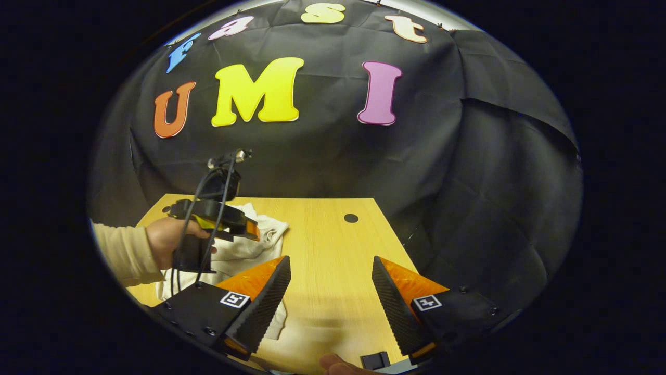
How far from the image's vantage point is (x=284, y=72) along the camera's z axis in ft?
1.485

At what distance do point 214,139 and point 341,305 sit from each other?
0.793 m

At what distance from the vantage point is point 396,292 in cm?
8.3

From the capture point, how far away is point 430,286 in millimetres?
83

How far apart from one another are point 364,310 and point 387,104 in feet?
2.569

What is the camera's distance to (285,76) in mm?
463

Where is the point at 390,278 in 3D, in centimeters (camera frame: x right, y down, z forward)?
(4.1, 7.2, 10.2)

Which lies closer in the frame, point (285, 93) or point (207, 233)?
point (207, 233)

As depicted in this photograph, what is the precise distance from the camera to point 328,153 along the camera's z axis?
658 mm

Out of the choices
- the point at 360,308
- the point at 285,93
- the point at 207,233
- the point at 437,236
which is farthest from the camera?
the point at 437,236

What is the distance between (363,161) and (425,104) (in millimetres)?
428

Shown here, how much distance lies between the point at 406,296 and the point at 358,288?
341 millimetres

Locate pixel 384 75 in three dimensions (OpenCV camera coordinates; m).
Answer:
(0.204, -0.536, 0.496)

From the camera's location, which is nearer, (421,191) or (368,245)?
(368,245)

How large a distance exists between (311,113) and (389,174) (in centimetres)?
45.7

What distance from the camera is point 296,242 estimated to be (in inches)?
19.44

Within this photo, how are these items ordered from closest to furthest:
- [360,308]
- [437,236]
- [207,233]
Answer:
[207,233] < [360,308] < [437,236]

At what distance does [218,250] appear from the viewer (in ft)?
1.210

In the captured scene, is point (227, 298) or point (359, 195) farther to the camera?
point (359, 195)

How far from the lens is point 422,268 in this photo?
31.27 inches

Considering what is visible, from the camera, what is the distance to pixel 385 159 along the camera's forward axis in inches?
27.56

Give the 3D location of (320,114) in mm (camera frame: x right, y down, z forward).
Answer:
(-52, -333, 566)

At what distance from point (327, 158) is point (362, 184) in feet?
0.705
